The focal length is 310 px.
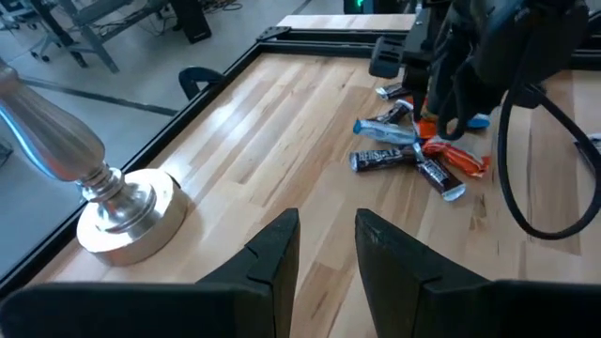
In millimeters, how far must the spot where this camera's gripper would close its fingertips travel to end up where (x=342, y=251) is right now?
218

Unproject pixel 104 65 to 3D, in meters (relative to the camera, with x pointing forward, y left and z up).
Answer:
(3.390, 2.226, 1.195)

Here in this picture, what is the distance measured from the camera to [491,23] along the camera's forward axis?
202 mm

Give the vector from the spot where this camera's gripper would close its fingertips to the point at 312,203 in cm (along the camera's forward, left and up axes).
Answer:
(25.6, -0.2, -1.9)

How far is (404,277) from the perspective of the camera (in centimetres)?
6.6

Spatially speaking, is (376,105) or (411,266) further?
(376,105)

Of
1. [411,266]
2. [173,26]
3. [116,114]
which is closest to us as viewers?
[411,266]

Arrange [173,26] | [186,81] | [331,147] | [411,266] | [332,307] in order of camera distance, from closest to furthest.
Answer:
1. [411,266]
2. [332,307]
3. [331,147]
4. [186,81]
5. [173,26]

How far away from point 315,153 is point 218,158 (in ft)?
0.494

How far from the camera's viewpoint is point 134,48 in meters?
3.536

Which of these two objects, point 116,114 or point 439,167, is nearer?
point 439,167

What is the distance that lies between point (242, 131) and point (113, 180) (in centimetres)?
20.4

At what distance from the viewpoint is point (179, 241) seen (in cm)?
36.8

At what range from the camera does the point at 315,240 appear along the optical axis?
33.1 centimetres

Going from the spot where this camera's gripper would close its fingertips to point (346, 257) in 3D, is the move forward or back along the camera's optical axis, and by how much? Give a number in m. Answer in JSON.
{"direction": "forward", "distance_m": 0.201}

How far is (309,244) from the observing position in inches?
12.98

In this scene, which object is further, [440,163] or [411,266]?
[440,163]

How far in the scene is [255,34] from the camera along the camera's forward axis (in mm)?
3087

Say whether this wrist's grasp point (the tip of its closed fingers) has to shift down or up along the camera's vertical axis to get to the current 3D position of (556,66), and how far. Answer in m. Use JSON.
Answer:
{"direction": "up", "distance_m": 0.093}

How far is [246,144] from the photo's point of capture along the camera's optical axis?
18.40 inches

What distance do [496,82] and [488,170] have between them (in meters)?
0.150

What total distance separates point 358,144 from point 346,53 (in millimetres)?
251

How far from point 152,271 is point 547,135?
1.617 ft

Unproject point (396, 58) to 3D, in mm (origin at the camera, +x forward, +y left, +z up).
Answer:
(331, -103, 123)

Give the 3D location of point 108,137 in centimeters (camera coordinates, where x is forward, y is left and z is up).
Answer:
(235.1, 151.1, 26.4)

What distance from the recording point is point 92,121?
258.1cm

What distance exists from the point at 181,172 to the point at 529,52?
1.399 ft
